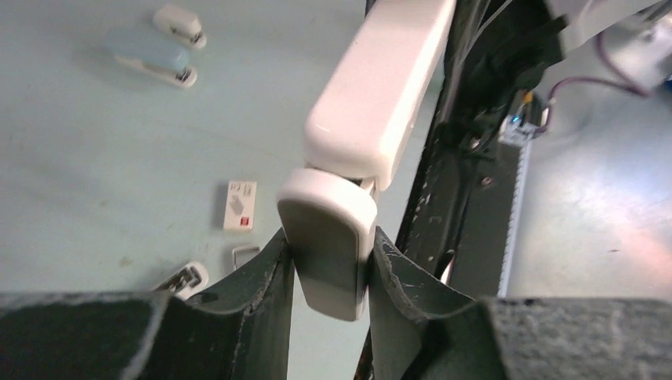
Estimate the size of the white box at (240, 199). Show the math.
Real size ~ 5.5 cm
Edge pixels: (237, 230), (242, 181)
Size in the image = sqrt((242 - 237)**2 + (230 - 181)**2) = 49 px
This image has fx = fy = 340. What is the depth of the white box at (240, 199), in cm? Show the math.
Depth = focal length * real size / size in the image = 340 * 5.5 / 49 = 38.2 cm
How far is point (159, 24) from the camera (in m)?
0.435
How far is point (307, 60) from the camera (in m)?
0.468
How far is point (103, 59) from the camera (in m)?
0.425
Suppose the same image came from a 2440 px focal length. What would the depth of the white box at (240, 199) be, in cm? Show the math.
Depth = focal length * real size / size in the image = 2440 * 5.5 / 49 = 273.9 cm
